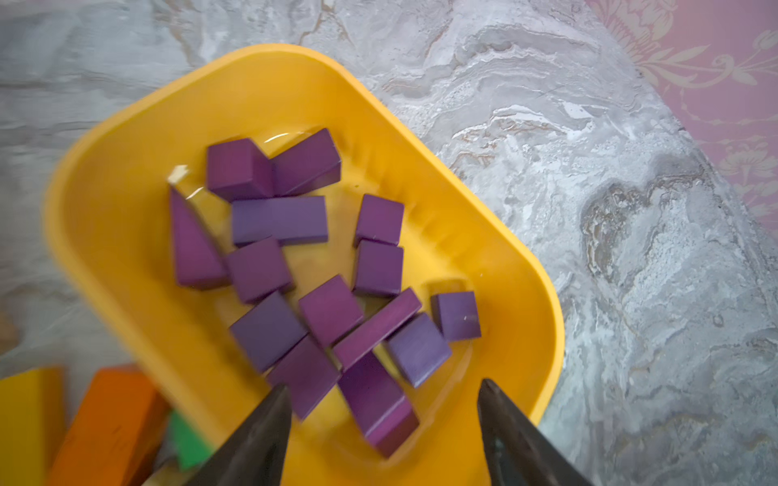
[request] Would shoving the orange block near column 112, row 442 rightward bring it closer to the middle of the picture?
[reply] yes
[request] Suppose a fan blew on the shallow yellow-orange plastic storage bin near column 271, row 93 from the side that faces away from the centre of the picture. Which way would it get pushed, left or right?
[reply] right
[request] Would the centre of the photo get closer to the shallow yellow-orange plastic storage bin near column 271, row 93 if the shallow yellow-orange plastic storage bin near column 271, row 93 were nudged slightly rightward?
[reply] yes
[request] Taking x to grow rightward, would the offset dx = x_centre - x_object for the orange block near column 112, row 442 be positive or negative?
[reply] positive
